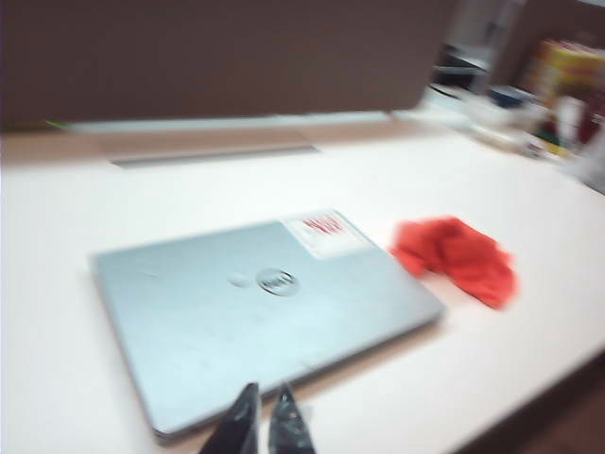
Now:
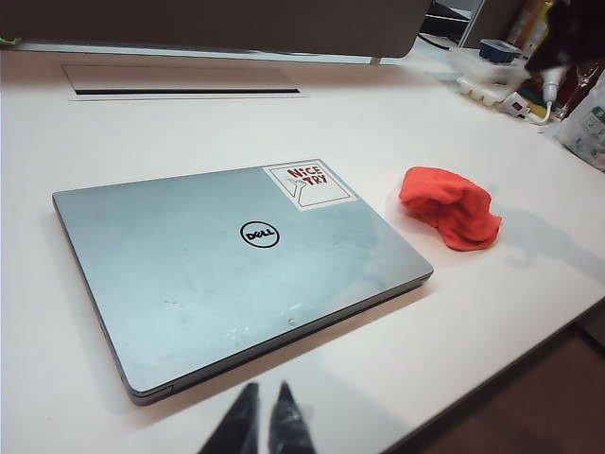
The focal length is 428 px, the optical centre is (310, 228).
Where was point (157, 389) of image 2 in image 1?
[179, 430]
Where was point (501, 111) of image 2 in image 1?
[516, 152]
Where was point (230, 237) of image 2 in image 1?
[249, 287]
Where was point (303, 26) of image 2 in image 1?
[318, 90]
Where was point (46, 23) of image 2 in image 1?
[89, 105]
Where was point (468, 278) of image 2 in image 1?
[485, 318]
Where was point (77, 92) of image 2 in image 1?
[114, 164]
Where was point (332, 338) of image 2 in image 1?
[347, 380]
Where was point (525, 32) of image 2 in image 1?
[535, 77]
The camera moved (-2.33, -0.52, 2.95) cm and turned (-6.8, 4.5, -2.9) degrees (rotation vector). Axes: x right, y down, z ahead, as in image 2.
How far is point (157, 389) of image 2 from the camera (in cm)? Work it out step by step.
Match in image 1: (179, 430)
Lens distortion: small
With the camera's turn undone = (179, 430) rotated by (6.8, -4.5, 2.9) degrees = (140, 368)
Shift in y = 368 - 389 = -21 px
Pixels from centre = 368 - 228 = 140 px
Depth = (focal length * move down - pixels from centre * move ahead) / shift = (428 * (-0.52) - 140 * 2.95) / (-21) = (-222.56 - 413) / (-21) = -635.56 / (-21) = 30.3 cm
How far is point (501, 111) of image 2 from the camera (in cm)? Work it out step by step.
Match in image 1: (516, 152)
Lens distortion: small
With the camera's turn undone = (516, 152) rotated by (6.8, -4.5, 2.9) degrees = (486, 112)
Shift in x = 486 - 501 = -15 px
Pixels from centre = 486 - 310 = 176 px
Depth = (focal length * move right - pixels from centre * move ahead) / shift = (428 * (-2.33) - 176 * 2.95) / (-15) = (-997.24 - 519.2) / (-15) = -1516.44 / (-15) = 101.1 cm
